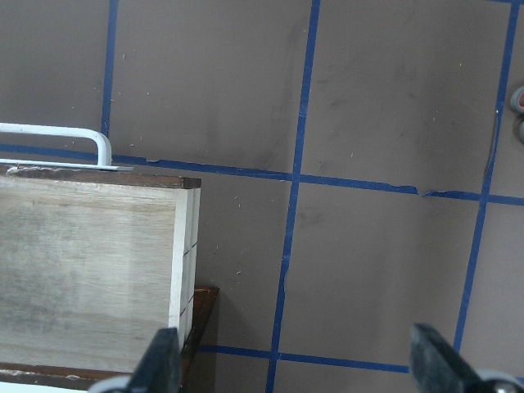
How far in the gripper's pointing direction does the white bar handle lie beyond the fingertips?
1. 171 mm
2. 284 mm
1

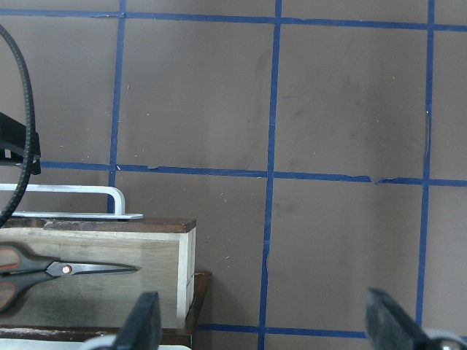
How far in the gripper's pointing direction does the scissors lie beyond the fingertips?
1. 29 mm
2. 196 mm
3. 104 mm
4. 55 mm
2

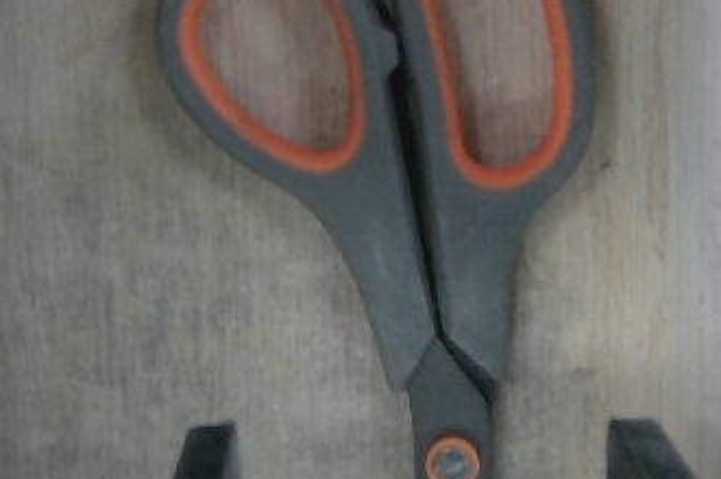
How far in the gripper's pointing direction does the scissors lie beyond the fingertips?
1. 30 mm
2. 61 mm
1

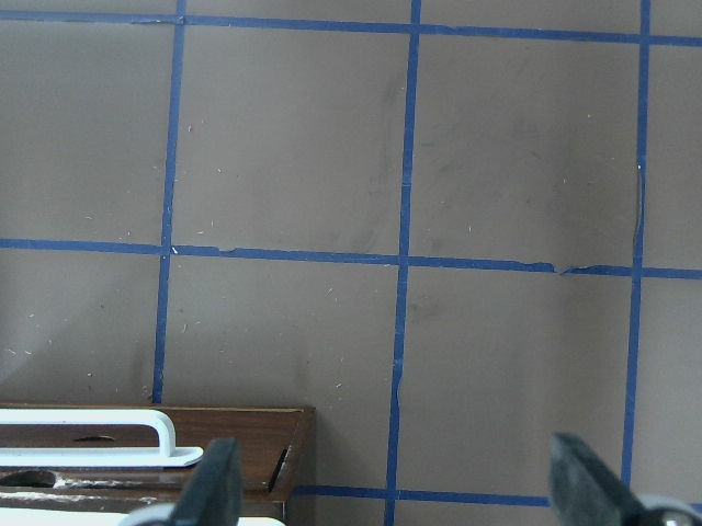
How far in the gripper's pointing direction does the white handle at (x=169, y=455) lie beyond the fingertips?
1. 412 mm
2. 216 mm
2

